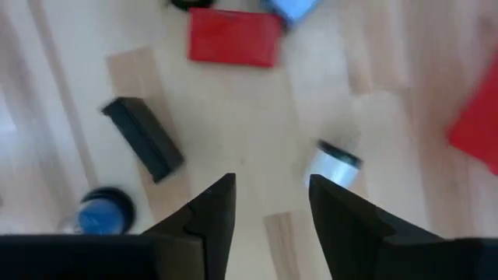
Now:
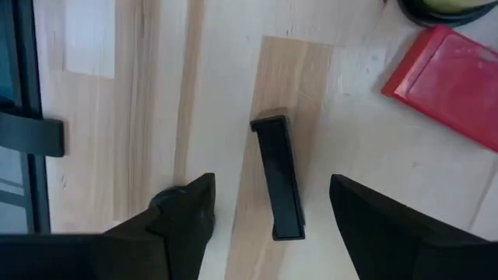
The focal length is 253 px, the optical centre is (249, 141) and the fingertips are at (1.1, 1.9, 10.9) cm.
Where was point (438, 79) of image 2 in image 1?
[205, 38]
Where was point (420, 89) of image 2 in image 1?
[199, 48]
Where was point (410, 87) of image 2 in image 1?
[192, 49]
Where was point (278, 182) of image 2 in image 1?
[136, 141]
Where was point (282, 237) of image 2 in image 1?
[157, 180]
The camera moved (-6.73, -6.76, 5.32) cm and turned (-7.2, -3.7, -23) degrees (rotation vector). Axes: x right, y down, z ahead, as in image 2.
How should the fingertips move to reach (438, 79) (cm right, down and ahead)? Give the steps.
Match in image 1: (205, 38)
Lens distortion: small
Corrected for the turn = (205, 38) rotated by (7.2, 3.7, 23) degrees = (272, -7)
Shift in x = 272 - 438 = -166 px
Pixels from centre = 272 - 249 = 23 px
Depth = (focal length * move right - pixels from centre * move ahead) / shift = (253 * (-6.73) - 23 * 5.32) / (-166) = (-1702.69 - 122.36) / (-166) = -1825.05 / (-166) = 11.0 cm
Right of the camera = (x - centre x) * depth / focal length = (438 - 249) * 11.0 / 253 = 8.2 cm
Down from the camera = (y - centre y) * depth / focal length = (79 - 141) * 11.0 / 253 = -2.7 cm
Offset = (right, down, depth) - fingertips = (8.2, -2.7, 11.0) - (1.1, 1.9, 10.9) = (7.1, -4.6, 0.1) cm
Between the fingers? no
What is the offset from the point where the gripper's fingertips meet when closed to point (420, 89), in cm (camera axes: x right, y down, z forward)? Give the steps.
Match in image 1: (199, 48)
Lens distortion: small
Corrected for the turn = (199, 48) rotated by (7.2, 3.7, 23) degrees = (262, 2)
Shift in x = 262 - 420 = -158 px
Pixels from centre = 262 - 249 = 13 px
Depth = (focal length * move right - pixels from centre * move ahead) / shift = (253 * (-6.73) - 13 * 5.32) / (-158) = (-1702.69 - 69.16) / (-158) = -1771.85 / (-158) = 11.2 cm
Right of the camera = (x - centre x) * depth / focal length = (420 - 249) * 11.2 / 253 = 7.6 cm
Down from the camera = (y - centre y) * depth / focal length = (89 - 141) * 11.2 / 253 = -2.3 cm
Offset = (right, down, depth) - fingertips = (7.6, -2.3, 11.2) - (1.1, 1.9, 10.9) = (6.5, -4.2, 0.3) cm
Between the fingers? no
